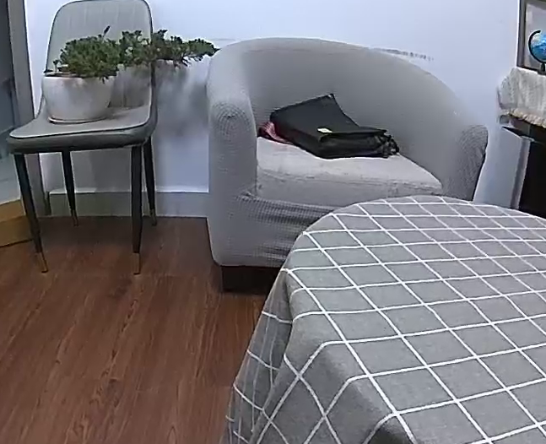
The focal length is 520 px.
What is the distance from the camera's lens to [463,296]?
0.38 m

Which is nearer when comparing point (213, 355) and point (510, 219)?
point (510, 219)

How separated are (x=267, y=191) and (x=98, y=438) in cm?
68.5

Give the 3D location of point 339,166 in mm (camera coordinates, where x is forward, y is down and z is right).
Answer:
(1327, -145, 172)

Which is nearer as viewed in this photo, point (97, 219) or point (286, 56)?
point (286, 56)

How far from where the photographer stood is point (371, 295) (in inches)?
14.31

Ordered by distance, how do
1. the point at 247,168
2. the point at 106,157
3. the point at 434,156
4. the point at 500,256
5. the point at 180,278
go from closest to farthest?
the point at 500,256, the point at 247,168, the point at 434,156, the point at 180,278, the point at 106,157

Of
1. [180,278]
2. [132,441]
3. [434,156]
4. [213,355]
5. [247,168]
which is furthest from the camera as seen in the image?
[180,278]

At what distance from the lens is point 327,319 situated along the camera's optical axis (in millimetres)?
323

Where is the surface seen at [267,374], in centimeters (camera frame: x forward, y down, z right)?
(41.5, 12.5, -0.3)

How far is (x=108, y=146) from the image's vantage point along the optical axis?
1.36 metres

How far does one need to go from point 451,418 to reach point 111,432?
795 mm

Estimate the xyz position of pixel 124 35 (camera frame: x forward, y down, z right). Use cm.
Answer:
(149.2, -59.6, -42.2)

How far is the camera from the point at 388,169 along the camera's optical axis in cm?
135.7

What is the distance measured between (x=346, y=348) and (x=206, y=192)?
1.63m

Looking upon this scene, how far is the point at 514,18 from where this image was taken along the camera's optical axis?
5.602ft

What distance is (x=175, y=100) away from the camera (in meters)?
1.78

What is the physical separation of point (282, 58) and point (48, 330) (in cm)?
108.9

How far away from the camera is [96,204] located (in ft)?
6.17

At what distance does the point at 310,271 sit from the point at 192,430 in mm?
644

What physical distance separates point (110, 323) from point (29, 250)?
1.898 ft

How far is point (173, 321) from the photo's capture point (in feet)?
4.10

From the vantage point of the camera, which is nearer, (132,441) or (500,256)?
(500,256)
